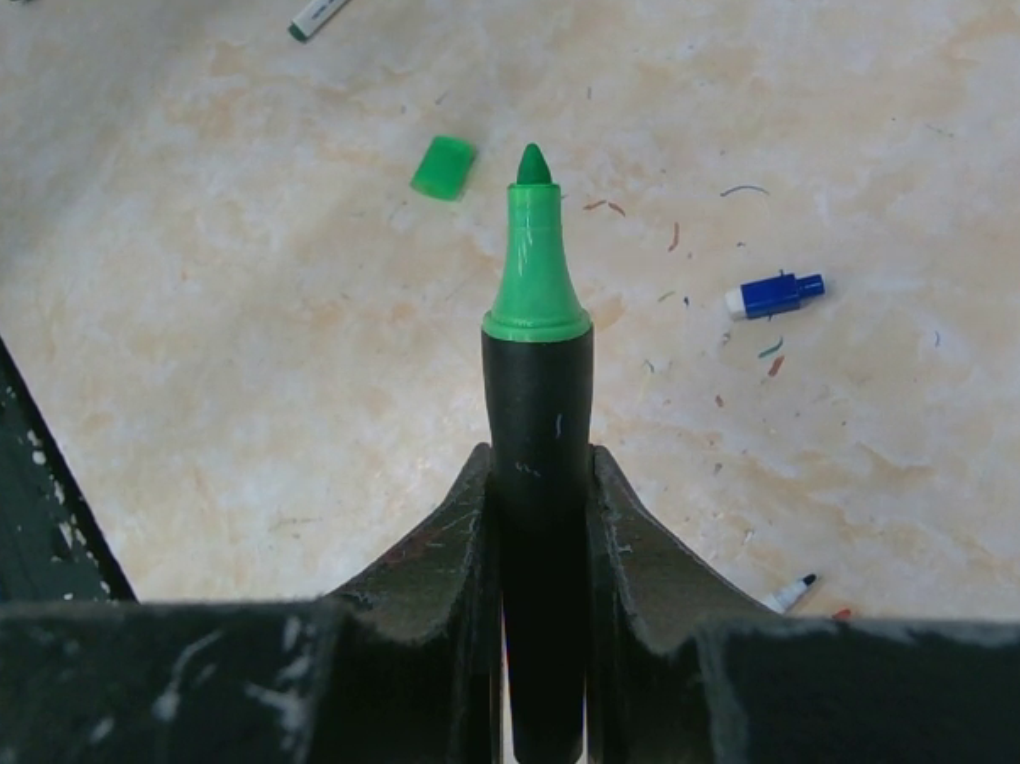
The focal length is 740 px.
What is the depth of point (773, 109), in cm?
34.5
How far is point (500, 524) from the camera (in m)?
0.099
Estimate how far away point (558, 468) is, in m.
0.107
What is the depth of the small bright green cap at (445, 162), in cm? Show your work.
Real size ~ 3.4 cm
Endpoints: (432, 197), (454, 139)
Size in the image = sqrt((454 - 432)**2 + (197 - 139)**2) = 62 px
Depth = focal length * real size / size in the image = 740 * 3.4 / 62 = 40.6 cm
